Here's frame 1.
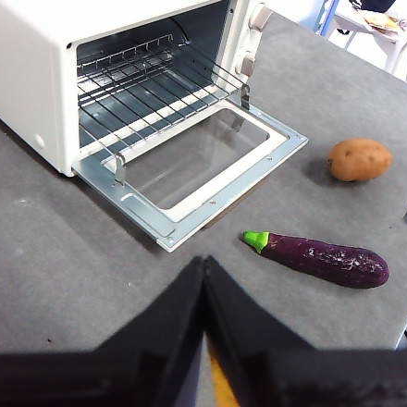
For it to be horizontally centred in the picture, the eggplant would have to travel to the left.
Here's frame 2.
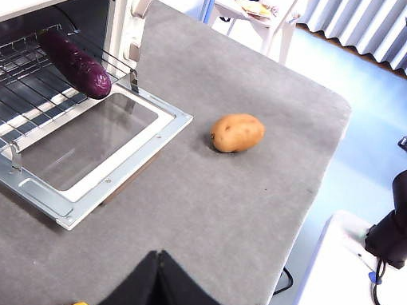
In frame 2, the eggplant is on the left.
